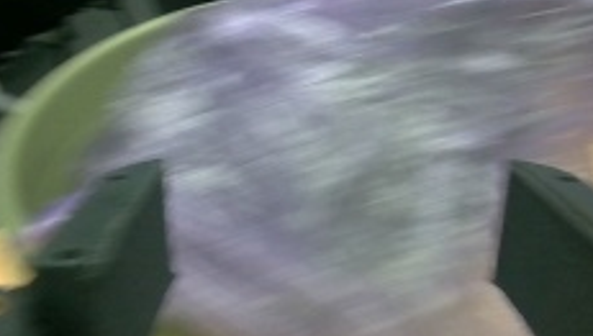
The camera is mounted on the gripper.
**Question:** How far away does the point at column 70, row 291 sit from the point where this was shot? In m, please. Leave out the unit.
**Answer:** 0.072

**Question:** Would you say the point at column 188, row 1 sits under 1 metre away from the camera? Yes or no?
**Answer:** no

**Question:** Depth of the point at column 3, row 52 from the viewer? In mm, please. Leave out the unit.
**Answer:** 2084

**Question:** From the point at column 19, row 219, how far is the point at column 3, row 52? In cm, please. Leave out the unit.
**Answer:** 218.5

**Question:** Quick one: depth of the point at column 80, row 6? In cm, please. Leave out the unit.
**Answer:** 213.7

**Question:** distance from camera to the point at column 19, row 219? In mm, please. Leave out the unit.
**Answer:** 194

